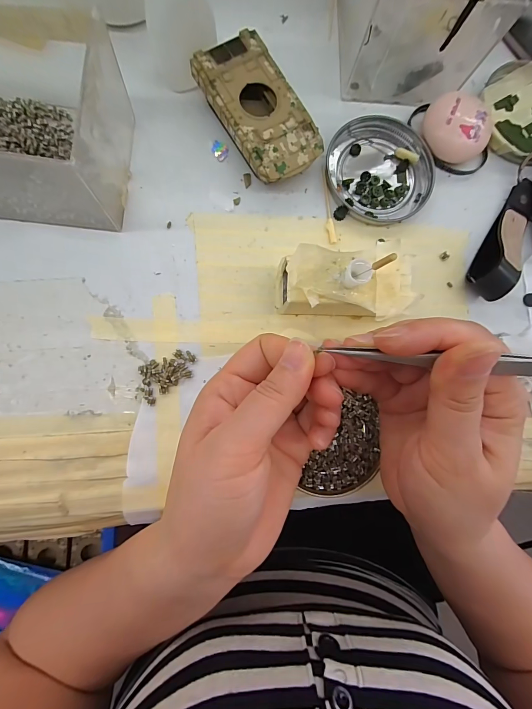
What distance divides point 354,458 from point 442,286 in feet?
0.46

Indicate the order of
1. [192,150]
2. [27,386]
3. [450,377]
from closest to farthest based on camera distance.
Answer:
1. [450,377]
2. [27,386]
3. [192,150]

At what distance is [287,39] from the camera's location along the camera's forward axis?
0.25 m

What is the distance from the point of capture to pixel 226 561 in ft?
0.47

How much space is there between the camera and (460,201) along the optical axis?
0.819ft

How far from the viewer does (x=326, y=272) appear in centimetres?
20.0

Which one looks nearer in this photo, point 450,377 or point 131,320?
point 450,377

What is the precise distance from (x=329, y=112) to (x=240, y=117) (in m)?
0.08

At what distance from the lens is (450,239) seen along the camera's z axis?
0.806 ft

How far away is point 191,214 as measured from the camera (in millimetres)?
228

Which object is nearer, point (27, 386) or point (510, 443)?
point (510, 443)

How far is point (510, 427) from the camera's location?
14.7cm

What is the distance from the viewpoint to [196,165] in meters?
0.23

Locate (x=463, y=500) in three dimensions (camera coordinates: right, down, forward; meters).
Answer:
(0.086, 0.063, 0.142)

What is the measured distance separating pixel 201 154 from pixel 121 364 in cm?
15.8

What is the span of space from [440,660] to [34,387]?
289mm

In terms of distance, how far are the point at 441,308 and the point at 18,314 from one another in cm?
28.8

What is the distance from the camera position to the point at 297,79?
0.824 feet

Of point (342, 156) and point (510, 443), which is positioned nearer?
point (510, 443)

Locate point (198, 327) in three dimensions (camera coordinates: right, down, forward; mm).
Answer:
(-45, -18, 220)

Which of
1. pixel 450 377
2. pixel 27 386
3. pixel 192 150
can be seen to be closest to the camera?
pixel 450 377

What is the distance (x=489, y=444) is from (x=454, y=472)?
0.02 m

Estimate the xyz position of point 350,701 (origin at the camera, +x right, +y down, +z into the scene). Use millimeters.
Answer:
(42, 175, 166)
